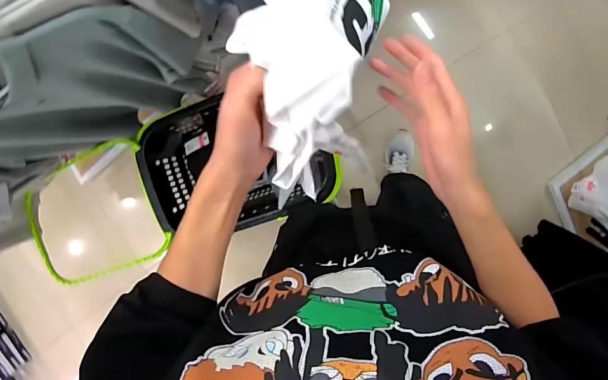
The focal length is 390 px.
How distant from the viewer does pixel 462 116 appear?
1.123 ft

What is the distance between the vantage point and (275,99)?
28.4 centimetres

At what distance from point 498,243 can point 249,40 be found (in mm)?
297

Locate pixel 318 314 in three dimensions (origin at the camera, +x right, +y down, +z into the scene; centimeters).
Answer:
(1.3, 11.0, 33.3)

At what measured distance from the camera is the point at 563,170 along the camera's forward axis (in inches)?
53.32

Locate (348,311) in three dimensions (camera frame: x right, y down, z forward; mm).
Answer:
(41, 109, 340)

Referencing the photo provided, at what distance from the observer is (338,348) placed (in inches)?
11.40

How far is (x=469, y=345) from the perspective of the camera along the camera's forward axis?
0.28 metres

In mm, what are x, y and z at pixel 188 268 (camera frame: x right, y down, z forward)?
(-115, 77, 371)

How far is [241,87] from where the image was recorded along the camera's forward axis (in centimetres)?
29.8

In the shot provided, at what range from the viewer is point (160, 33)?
21.69 inches

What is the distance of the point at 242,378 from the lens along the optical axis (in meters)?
0.27

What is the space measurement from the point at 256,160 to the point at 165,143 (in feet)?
2.56

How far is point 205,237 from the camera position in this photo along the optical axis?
366 millimetres
